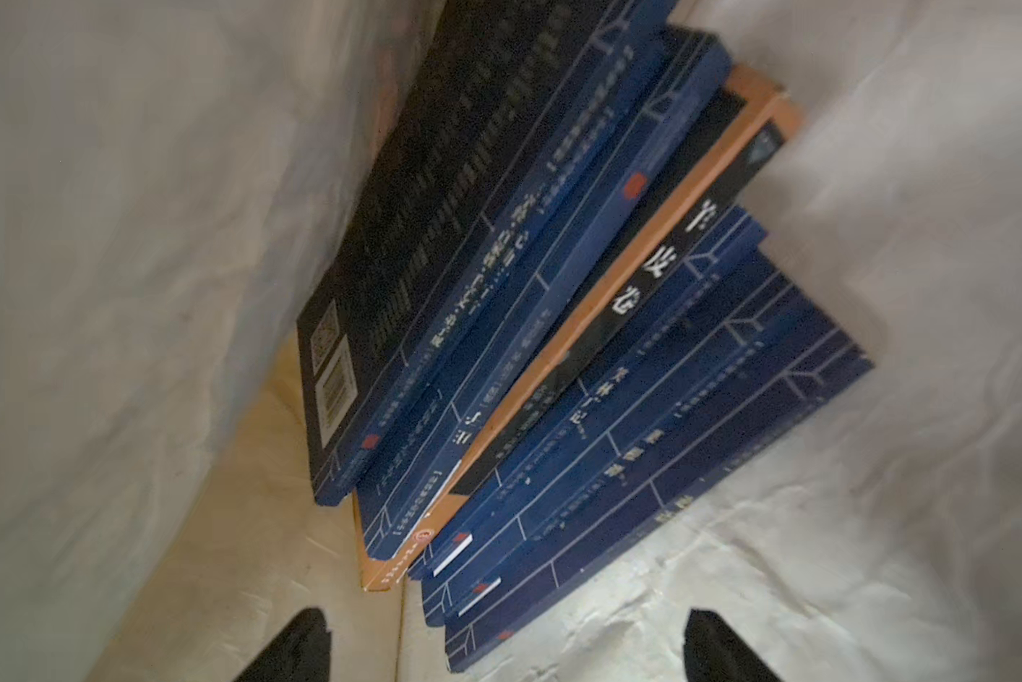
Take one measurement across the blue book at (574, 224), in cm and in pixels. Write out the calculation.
Physical size ≈ 16.6 cm
Edges: (364, 530), (705, 34)
Apparent size = √((705 − 364)² + (530 − 34)²) = 602 px
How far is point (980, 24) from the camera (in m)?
0.122
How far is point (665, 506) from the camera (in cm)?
13.9
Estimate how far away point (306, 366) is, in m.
0.205
